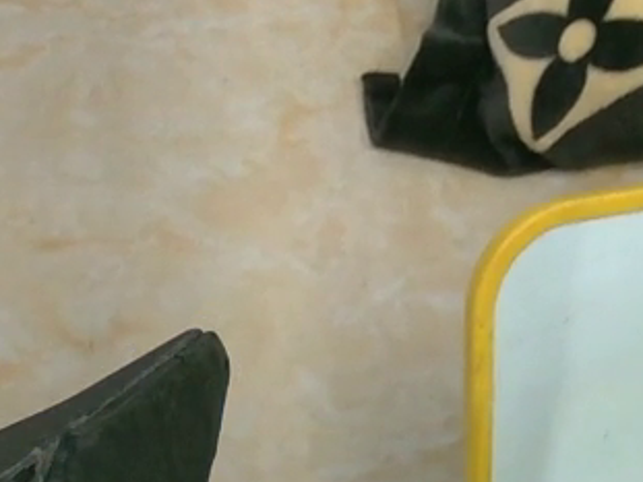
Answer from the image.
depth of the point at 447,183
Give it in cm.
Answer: roughly 53.7 cm
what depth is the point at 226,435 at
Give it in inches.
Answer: roughly 16.9 in
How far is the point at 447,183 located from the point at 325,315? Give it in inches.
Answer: roughly 4.8 in
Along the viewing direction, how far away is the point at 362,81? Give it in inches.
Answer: roughly 22.4 in
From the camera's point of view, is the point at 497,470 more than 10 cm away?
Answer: yes
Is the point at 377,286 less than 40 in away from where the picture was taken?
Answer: yes
